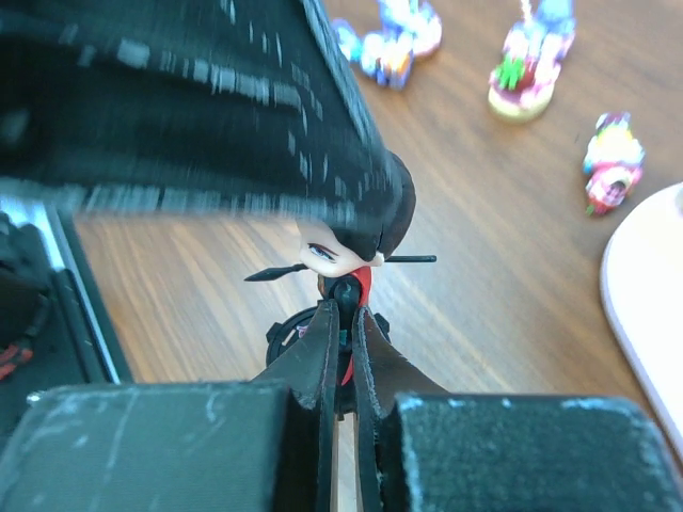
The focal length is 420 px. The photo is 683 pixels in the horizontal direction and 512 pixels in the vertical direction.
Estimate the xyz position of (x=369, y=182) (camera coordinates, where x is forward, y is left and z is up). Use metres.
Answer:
(0.096, -0.005, 0.018)

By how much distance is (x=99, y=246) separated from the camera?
15.86 inches

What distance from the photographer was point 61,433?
0.104 ft

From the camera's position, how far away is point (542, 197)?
1.182ft

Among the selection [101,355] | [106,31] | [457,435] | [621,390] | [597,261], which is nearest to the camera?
[457,435]

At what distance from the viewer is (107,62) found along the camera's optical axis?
0.205ft

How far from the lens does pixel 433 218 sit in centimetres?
36.6

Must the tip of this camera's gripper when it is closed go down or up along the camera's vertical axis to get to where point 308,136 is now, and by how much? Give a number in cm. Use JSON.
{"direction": "up", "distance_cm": 4.3}

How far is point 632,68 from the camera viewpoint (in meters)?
0.405

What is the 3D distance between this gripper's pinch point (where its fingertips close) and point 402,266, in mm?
208

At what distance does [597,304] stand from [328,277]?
0.862ft

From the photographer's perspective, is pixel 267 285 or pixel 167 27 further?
pixel 267 285

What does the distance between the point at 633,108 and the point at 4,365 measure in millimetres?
598

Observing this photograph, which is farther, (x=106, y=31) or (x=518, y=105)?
(x=518, y=105)

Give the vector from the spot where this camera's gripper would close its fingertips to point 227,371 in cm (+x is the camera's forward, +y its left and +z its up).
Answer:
(18.5, 9.6, -6.9)

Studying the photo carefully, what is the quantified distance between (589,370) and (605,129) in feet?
0.639

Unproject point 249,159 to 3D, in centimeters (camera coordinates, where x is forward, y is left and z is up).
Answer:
(8.1, 1.9, 2.0)

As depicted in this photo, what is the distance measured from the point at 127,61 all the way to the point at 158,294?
0.343 m

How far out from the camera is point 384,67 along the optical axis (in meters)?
0.409

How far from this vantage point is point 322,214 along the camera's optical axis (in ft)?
0.304

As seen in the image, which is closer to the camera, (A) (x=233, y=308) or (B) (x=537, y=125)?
(A) (x=233, y=308)

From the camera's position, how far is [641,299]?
287 mm

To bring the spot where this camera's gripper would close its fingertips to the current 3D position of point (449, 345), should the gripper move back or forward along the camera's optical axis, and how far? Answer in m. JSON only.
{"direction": "forward", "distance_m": 0.170}

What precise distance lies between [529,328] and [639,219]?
0.115 m

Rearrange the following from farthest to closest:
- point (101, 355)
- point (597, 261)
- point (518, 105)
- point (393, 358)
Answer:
point (518, 105) → point (101, 355) → point (597, 261) → point (393, 358)

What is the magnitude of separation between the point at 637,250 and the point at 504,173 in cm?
12.5

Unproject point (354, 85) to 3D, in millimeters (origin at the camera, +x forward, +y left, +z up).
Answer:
(84, -1, 36)
